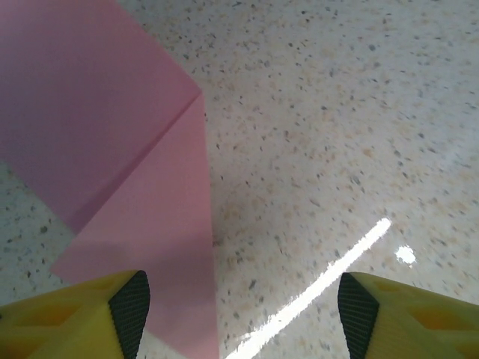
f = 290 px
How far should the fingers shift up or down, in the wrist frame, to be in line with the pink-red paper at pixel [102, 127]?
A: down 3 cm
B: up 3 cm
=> B
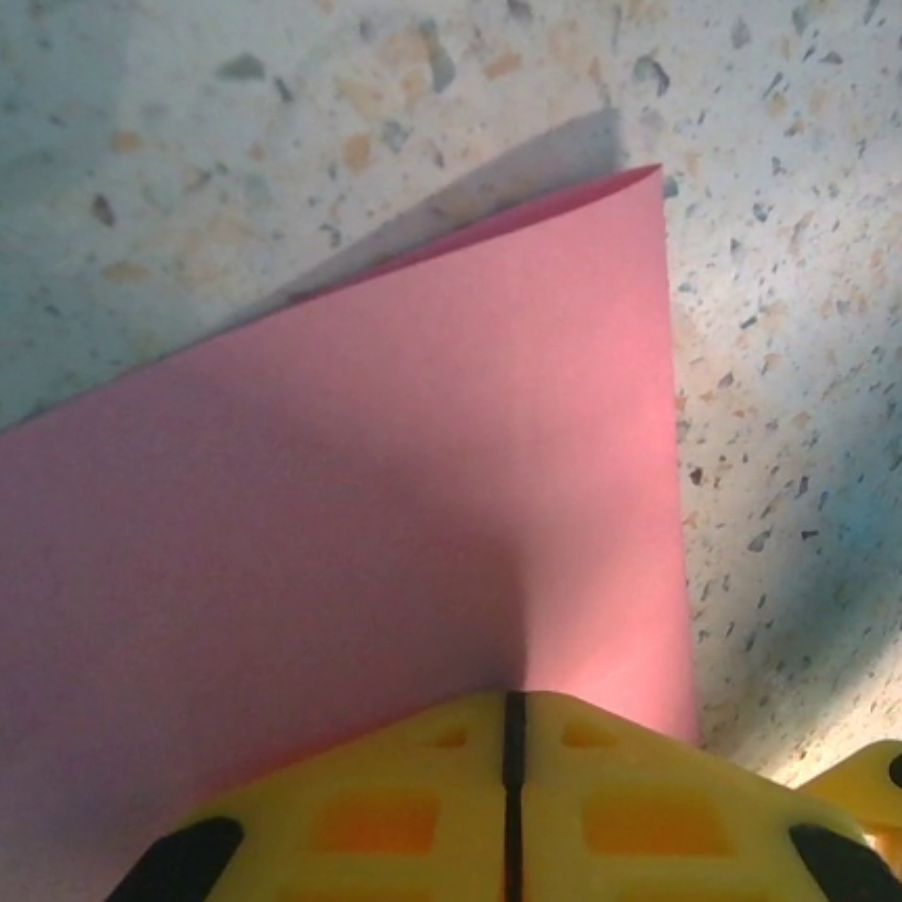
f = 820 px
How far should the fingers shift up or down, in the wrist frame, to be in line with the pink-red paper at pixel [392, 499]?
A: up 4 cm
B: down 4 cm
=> A
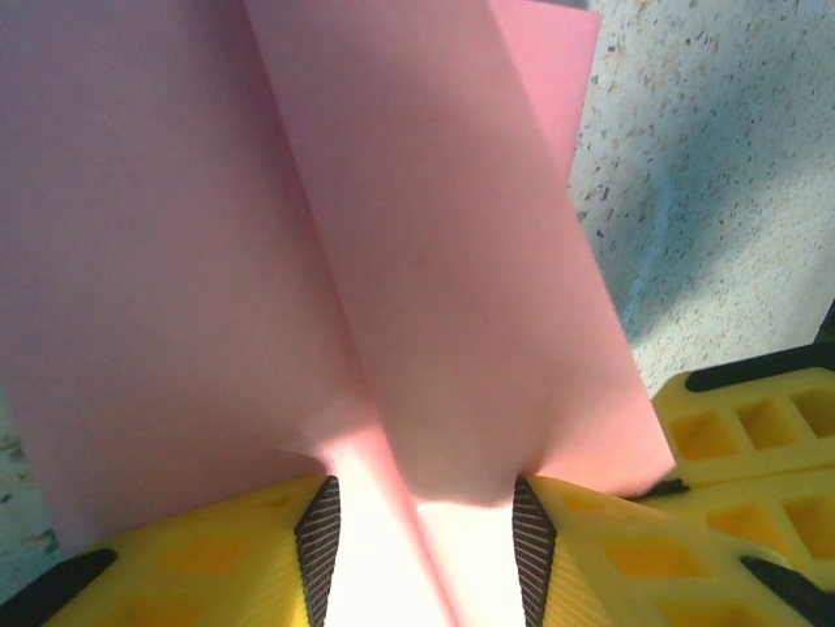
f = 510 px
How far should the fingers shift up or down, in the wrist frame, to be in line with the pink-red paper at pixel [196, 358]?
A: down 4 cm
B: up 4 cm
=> B
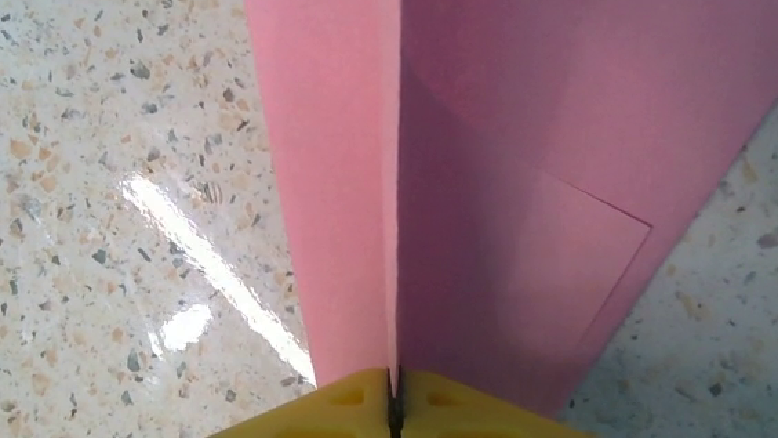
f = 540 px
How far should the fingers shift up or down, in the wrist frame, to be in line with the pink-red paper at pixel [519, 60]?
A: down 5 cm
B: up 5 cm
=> B
